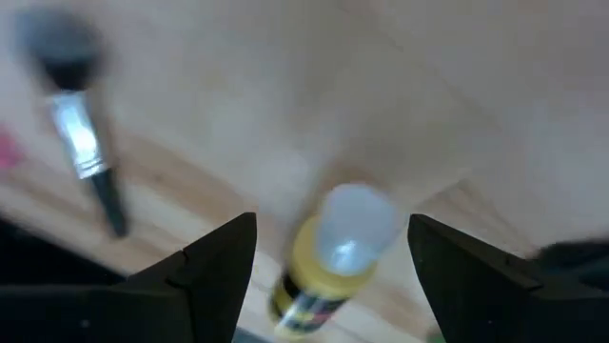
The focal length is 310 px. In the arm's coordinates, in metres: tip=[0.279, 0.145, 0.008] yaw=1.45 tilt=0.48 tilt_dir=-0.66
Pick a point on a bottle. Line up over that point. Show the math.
Bottle: pixel (343, 238)
Where the gripper would land: (335, 225)
Offset right in the image ~ 0.004 m
Offset up in the image ~ 0.000 m
Image right, in the arm's axes = (cos(yaw), sin(yaw)) = (cos(1.45), sin(1.45)) = (0.121, 0.993)
Image up, in the arm's axes = (-sin(yaw), cos(yaw)) = (-0.993, 0.121)
Move = offset right * image right + offset up * image up = 0.004 * (0.121, 0.993) + 0.000 * (-0.993, 0.121) = (0.000, 0.004) m
Target = tip + move = (0.279, 0.145) + (0.000, 0.004) = (0.279, 0.149) m
Length of the move = sqrt(0.000**2 + 0.004**2) = 0.004 m
Lined up to begin with (within 0.02 m)? 0.004 < 0.02, so yes
